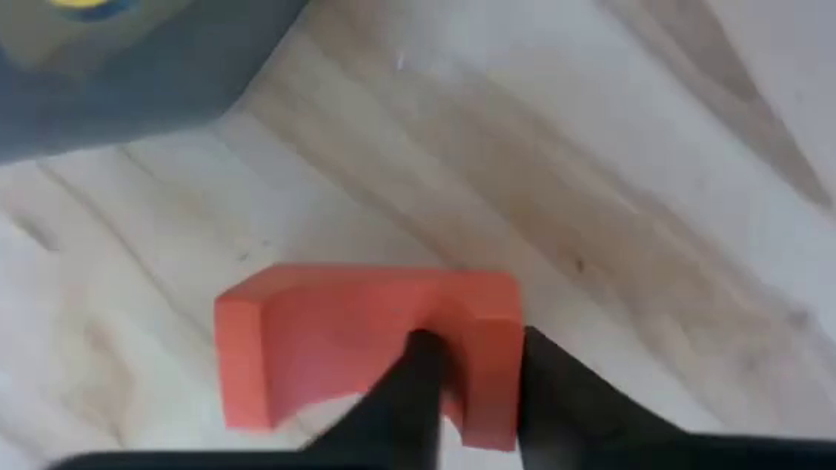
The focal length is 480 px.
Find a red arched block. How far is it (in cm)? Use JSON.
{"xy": [314, 320], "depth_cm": 10.3}
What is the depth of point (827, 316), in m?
0.106
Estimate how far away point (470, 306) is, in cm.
9.0
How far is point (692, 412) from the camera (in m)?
0.115
